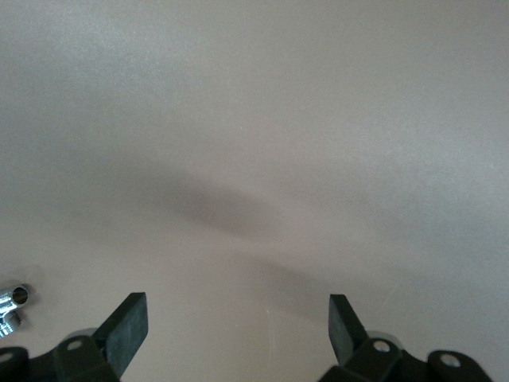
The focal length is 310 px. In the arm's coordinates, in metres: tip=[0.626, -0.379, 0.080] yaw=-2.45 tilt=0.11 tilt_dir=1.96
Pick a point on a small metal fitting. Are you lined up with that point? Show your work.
Small metal fitting: pixel (14, 296)
Spot straight below the gripper: (247, 250)
Error right in the image ≈ -0.196 m
Error up in the image ≈ -0.036 m
Image right, in the arm's axes = (cos(yaw), sin(yaw)) = (cos(-2.45), sin(-2.45)) = (-0.770, -0.638)
Image up, in the arm's axes = (-sin(yaw), cos(yaw)) = (0.638, -0.770)
Move = error right · image right + error up · image up = -0.196 · (-0.770, -0.638) + (-0.036) · (0.638, -0.770) = (0.128, 0.153) m
Target = tip + move = (0.626, -0.379) + (0.128, 0.153) = (0.754, -0.226) m
Distance to move = √(0.128² + 0.153²) = 0.199 m
Lined up (within 0.02 m)? 0.199 ≥ 0.02, so no
